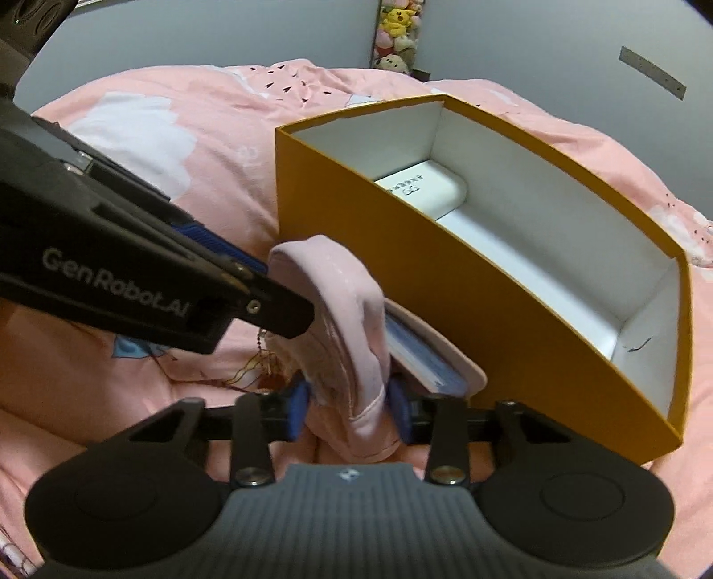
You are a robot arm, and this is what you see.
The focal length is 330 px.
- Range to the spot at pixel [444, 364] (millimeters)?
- Around 139 millimeters
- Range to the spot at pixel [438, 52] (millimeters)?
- Around 1614 millimeters
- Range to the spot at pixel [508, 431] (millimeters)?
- Around 70 millimeters
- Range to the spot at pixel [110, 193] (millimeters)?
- Around 68 millimeters
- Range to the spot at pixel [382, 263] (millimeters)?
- Around 189 millimeters
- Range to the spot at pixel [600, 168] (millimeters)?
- Around 436 millimeters
